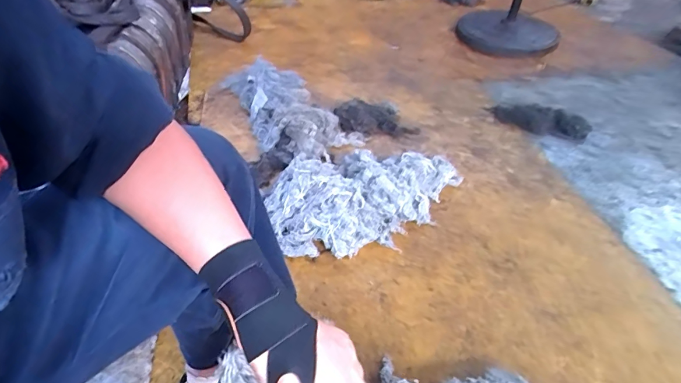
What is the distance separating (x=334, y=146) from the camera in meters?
1.22

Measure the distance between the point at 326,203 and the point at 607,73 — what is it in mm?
1265

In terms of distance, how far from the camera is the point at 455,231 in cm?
99.3

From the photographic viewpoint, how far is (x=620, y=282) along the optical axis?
2.848ft

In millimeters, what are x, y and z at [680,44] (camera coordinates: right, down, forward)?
(1386, -600, 1784)

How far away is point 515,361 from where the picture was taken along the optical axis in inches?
29.96

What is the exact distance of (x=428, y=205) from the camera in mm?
1027

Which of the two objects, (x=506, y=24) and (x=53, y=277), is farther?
(x=506, y=24)

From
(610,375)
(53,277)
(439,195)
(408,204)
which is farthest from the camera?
(439,195)

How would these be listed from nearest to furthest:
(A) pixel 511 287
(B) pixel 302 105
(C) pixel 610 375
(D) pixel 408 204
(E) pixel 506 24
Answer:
(C) pixel 610 375
(A) pixel 511 287
(D) pixel 408 204
(B) pixel 302 105
(E) pixel 506 24

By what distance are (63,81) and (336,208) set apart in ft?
2.29

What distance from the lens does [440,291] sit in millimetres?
867

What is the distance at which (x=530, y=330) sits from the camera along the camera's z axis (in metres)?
0.80

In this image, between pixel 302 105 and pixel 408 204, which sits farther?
pixel 302 105

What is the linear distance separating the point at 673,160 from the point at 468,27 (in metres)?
0.94

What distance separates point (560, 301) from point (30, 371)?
876mm

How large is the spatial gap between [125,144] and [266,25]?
1827 millimetres

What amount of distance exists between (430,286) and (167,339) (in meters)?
0.54

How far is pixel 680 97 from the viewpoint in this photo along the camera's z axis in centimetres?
144.2

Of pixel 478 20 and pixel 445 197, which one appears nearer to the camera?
pixel 445 197

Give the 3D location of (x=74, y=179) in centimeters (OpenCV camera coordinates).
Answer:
(-20.7, -0.9, 31.0)

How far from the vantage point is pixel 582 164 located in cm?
115.7

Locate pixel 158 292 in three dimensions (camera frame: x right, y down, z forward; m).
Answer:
(-0.181, 0.100, 0.394)
